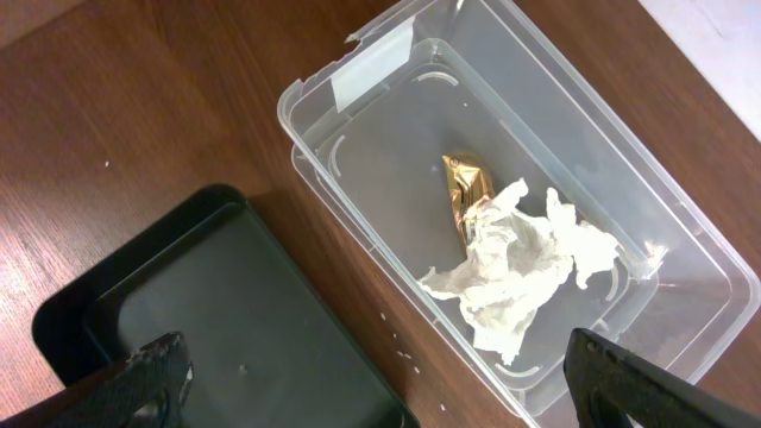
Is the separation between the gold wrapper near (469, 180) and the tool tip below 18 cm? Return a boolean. False
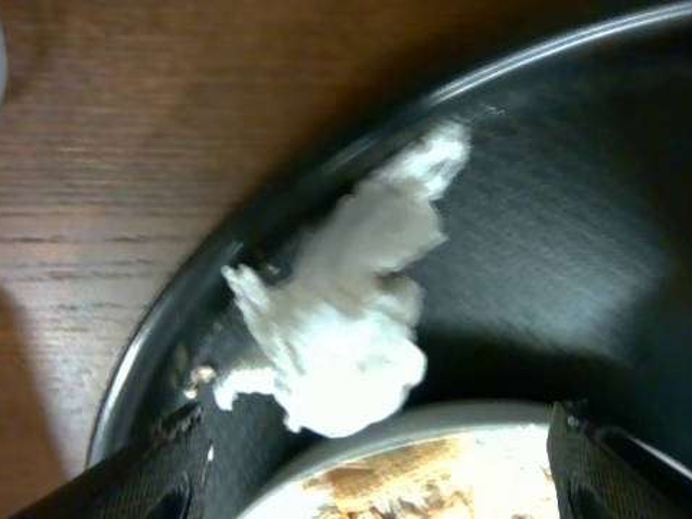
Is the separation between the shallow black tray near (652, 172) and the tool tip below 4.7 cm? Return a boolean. False
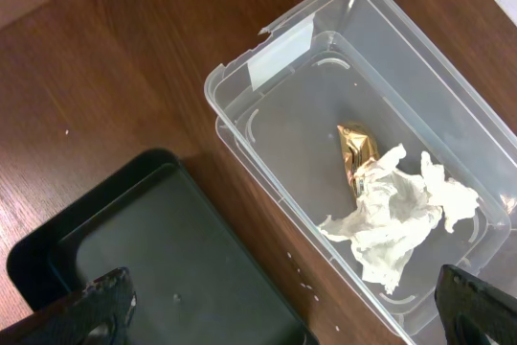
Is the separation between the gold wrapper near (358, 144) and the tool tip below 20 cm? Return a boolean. False
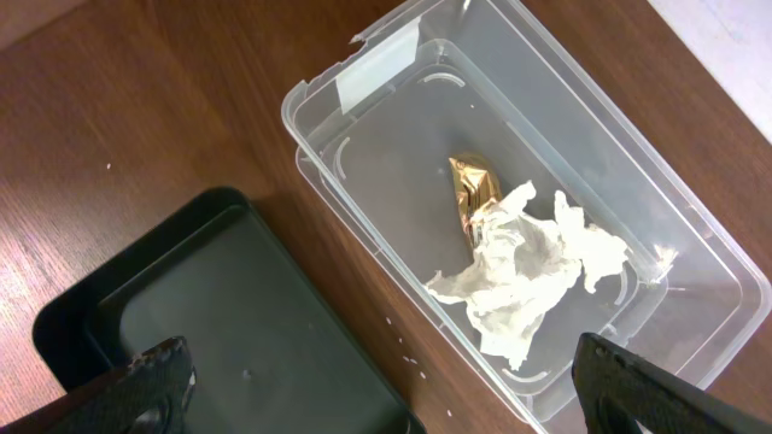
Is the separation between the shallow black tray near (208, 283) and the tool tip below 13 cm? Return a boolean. False
